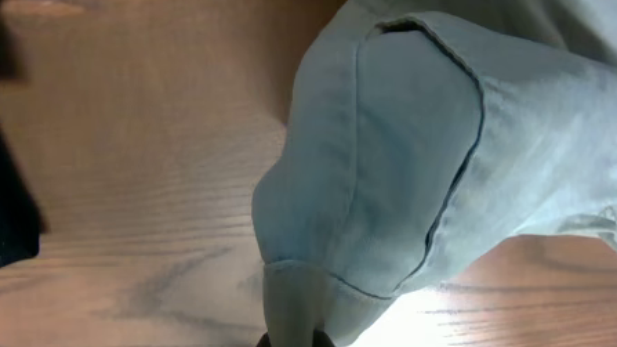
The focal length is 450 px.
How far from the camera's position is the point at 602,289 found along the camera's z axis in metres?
0.344

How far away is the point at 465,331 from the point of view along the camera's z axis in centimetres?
34.9

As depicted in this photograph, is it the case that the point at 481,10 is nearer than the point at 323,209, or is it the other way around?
the point at 323,209

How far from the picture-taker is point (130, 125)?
0.314 metres

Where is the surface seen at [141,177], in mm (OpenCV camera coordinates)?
(-122, 3, 322)

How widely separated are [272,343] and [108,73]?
10.95 inches

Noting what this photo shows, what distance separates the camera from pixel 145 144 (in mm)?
317

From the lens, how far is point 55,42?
30.3cm

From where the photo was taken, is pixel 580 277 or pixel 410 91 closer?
pixel 410 91

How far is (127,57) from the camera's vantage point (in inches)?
12.03

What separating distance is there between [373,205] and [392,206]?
0.015m

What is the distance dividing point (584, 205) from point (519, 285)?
3.71 inches

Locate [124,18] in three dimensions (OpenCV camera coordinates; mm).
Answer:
(-123, -103, 300)

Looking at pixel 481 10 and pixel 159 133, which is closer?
pixel 481 10

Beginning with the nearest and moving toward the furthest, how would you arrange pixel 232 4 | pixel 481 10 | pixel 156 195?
pixel 481 10 → pixel 232 4 → pixel 156 195

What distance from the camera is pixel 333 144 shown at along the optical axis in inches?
7.85

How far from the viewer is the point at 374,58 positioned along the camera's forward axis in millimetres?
228

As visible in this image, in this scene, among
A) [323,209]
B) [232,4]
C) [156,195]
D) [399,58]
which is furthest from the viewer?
[156,195]

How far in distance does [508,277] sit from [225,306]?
0.219 meters

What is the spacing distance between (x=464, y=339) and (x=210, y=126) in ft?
0.836

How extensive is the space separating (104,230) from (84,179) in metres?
0.041

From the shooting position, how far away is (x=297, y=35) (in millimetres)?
305

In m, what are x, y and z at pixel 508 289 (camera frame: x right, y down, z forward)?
(0.153, 0.089, 0.344)
